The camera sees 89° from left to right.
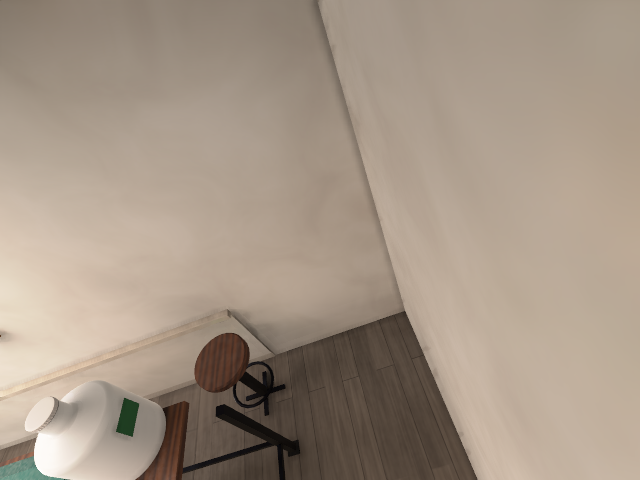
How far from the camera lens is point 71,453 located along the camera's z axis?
1.189 meters

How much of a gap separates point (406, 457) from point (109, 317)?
6.469 feet

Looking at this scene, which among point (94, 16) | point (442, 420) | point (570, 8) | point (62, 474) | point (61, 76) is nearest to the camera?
point (570, 8)

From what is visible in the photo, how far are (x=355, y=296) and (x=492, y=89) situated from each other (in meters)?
2.090

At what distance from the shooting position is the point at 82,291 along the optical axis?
180.3 cm

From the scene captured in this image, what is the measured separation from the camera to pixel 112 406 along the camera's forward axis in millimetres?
1295

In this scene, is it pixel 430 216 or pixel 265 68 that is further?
pixel 265 68

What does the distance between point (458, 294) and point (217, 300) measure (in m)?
1.695

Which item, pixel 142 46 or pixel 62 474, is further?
pixel 62 474

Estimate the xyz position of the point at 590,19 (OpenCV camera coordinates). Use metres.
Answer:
(0.141, -0.115, 0.171)

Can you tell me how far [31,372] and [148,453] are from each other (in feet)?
4.887

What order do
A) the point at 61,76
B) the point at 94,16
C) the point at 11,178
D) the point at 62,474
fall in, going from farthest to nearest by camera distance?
the point at 11,178 > the point at 62,474 > the point at 61,76 > the point at 94,16

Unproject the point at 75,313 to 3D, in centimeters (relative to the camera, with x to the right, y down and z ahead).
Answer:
(-142.8, 42.9, 191.4)

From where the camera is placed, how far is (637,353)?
0.745ft

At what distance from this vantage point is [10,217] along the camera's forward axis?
1.424m

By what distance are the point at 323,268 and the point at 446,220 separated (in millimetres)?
1499

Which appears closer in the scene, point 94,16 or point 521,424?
point 521,424

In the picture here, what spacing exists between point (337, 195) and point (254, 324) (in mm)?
1190

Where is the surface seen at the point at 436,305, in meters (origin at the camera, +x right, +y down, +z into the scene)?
(0.352, 0.198, 0.991)

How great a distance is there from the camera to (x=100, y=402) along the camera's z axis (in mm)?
1294

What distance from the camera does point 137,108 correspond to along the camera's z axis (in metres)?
1.214

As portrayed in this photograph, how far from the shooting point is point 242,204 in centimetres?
159.4

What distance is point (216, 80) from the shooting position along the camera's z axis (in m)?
1.196
